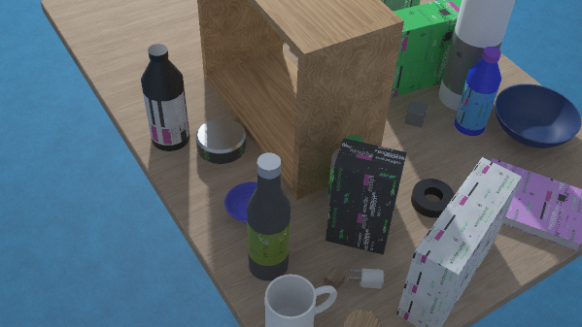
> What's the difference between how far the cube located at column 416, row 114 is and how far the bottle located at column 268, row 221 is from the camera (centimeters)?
31.5 cm
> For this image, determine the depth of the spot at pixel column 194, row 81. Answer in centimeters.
129.8 cm
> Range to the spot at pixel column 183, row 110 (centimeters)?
112.7 cm
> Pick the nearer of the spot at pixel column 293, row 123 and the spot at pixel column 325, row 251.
the spot at pixel column 325, row 251
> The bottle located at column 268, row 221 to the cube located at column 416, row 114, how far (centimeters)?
44.2 cm
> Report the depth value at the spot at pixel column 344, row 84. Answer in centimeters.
96.8 cm
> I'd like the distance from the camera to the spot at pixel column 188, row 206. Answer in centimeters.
109.2 cm
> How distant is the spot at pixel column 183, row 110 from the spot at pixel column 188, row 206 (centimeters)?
16.2 cm
